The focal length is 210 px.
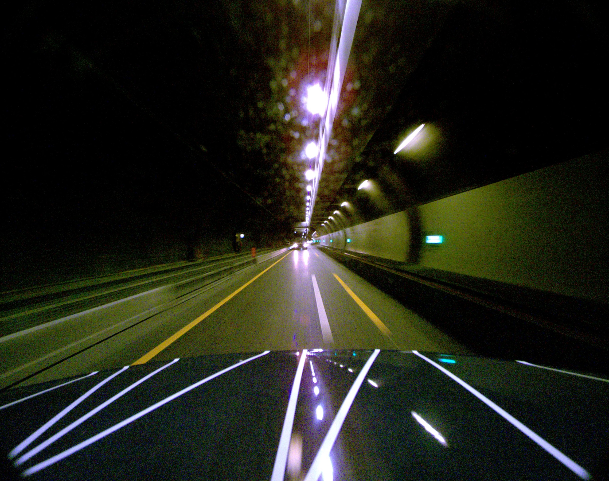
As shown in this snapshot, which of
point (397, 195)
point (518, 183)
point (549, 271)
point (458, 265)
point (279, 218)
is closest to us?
point (549, 271)

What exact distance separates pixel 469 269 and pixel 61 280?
54.5 ft

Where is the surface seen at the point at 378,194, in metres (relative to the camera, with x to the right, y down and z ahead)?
(4.71, -3.17, 13.89)

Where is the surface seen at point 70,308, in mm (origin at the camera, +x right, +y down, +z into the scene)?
(-6593, 1831, 5995)

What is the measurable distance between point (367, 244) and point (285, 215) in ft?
111

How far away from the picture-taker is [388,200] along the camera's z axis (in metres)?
13.2

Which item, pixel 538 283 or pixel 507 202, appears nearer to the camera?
pixel 538 283

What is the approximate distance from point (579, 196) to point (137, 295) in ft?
40.3

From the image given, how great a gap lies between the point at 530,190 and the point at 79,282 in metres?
17.0

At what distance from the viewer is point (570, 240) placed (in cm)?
480

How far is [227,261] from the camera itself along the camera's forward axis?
19862 mm

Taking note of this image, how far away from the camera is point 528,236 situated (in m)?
5.69

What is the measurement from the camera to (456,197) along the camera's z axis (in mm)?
7986

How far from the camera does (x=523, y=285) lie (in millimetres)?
5632

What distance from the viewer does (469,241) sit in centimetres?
773

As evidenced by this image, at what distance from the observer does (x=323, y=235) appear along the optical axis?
7130cm

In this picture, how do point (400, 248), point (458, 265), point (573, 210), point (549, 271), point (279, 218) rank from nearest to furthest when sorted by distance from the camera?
point (573, 210)
point (549, 271)
point (458, 265)
point (400, 248)
point (279, 218)

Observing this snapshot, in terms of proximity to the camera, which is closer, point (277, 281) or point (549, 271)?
point (549, 271)

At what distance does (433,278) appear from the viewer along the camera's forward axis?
8.41 meters

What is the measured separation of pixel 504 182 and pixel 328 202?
1519 cm

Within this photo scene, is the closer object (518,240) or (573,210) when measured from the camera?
(573,210)

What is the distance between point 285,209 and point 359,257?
26.1 metres

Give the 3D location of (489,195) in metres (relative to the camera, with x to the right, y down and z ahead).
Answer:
(5.73, -1.48, 6.67)
